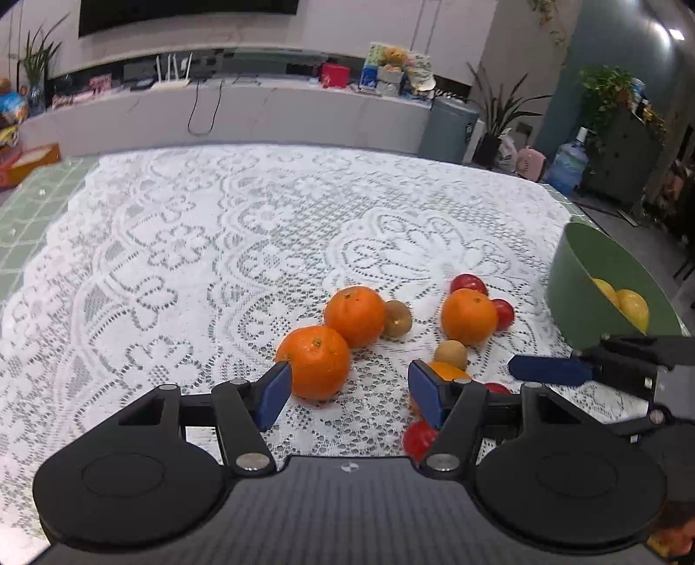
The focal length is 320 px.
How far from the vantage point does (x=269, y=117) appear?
1.436 meters

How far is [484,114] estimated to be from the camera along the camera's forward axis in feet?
5.925

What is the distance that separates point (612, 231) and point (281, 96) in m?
2.492

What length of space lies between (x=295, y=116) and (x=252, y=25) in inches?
24.12

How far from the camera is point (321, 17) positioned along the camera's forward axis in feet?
4.214

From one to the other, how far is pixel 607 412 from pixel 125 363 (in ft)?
1.360

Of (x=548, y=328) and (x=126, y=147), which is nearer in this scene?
(x=548, y=328)

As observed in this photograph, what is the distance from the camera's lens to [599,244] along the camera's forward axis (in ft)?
1.075

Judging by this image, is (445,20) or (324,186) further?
(445,20)

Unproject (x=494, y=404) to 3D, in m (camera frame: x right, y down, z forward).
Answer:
(0.046, 0.036, 0.091)

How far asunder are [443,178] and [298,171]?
0.246 meters

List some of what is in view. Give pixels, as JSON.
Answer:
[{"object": "white lace cloth", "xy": [217, 244]}]

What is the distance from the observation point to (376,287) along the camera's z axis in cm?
28.8

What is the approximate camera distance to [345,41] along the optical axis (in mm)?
1426

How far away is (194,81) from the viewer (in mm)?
1280

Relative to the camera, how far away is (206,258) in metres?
0.273

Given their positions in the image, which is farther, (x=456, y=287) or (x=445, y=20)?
(x=445, y=20)

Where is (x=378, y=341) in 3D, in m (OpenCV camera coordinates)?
(0.023, 0.039, 0.246)
